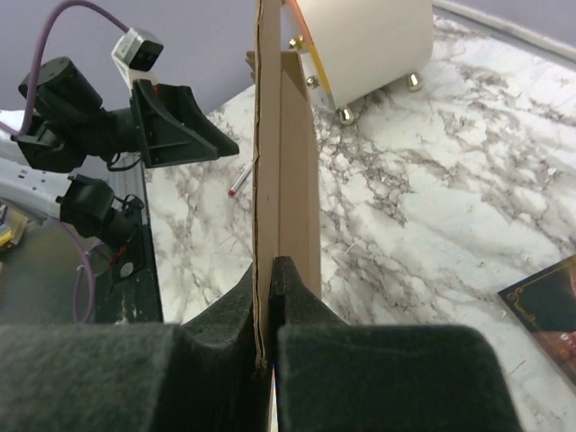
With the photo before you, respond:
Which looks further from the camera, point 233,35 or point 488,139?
point 233,35

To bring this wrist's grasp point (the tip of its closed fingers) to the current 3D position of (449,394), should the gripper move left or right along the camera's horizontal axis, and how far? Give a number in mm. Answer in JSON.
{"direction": "right", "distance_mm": 21}

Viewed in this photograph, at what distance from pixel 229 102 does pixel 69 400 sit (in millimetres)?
866

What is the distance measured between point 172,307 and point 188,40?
570 millimetres

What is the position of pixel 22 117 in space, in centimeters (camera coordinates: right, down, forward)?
(-35.7, -13.4, 46.8)

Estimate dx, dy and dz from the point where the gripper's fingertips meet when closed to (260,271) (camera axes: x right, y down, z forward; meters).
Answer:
(-0.002, -0.002, -0.044)

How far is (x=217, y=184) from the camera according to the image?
682 mm

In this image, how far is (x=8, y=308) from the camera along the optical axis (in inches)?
29.04

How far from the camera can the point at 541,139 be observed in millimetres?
455

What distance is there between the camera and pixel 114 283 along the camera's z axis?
25.23 inches

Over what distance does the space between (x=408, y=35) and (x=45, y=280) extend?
32.34 inches

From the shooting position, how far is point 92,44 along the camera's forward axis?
711 mm

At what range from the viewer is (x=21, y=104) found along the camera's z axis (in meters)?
0.734

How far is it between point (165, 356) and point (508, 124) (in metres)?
0.572

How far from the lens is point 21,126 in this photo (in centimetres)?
44.4

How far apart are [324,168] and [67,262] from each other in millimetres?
574

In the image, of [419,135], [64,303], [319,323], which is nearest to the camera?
[319,323]

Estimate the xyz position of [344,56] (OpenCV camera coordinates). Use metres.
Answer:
(0.076, -0.225, 0.491)

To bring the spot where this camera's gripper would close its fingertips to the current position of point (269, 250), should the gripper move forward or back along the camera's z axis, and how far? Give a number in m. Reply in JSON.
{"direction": "back", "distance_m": 0.028}

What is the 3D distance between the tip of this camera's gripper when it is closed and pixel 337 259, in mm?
340

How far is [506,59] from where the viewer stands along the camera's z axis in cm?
55.7

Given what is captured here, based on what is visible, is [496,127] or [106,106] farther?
[106,106]

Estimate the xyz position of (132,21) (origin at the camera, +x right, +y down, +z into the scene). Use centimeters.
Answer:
(-31.8, -39.8, 70.9)

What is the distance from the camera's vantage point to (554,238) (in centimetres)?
38.3

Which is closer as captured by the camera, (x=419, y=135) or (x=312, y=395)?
(x=312, y=395)

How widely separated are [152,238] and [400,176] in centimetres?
46.0

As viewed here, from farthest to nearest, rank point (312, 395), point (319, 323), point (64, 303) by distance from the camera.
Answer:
point (64, 303) → point (319, 323) → point (312, 395)
